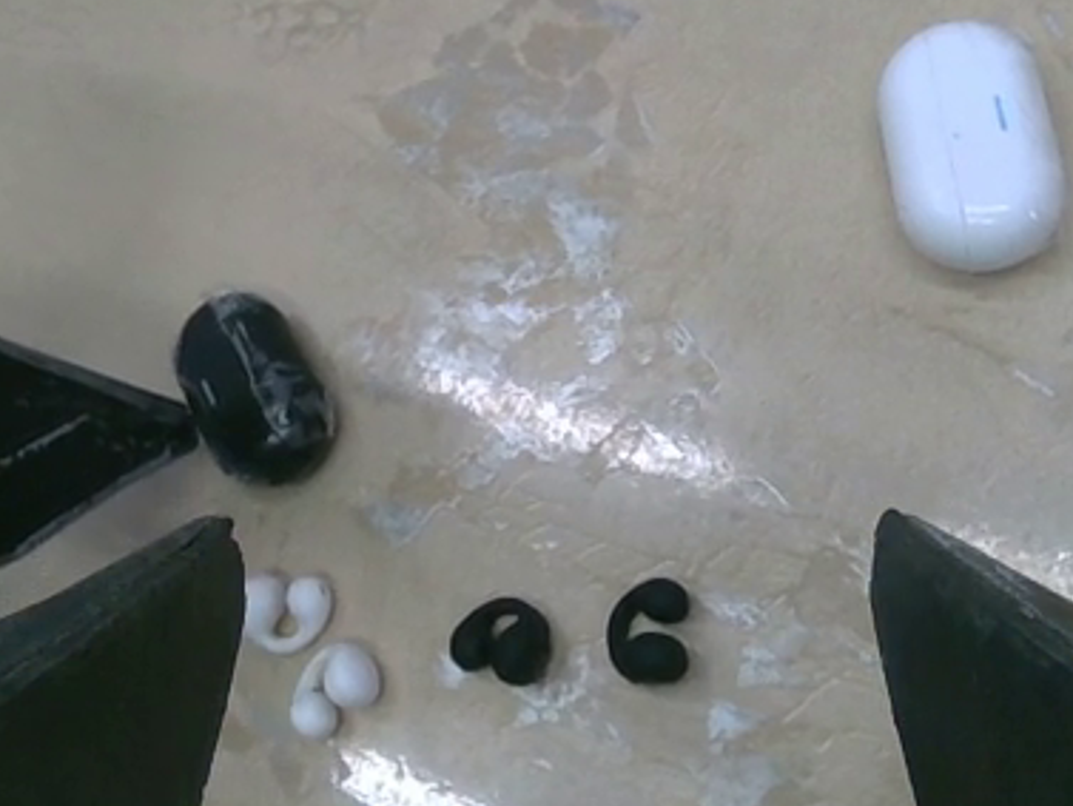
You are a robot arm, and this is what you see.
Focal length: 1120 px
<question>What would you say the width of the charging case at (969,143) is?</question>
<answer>1.6 inches</answer>
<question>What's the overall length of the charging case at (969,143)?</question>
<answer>2.5 inches</answer>
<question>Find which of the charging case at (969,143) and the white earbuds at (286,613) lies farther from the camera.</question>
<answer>the white earbuds</answer>
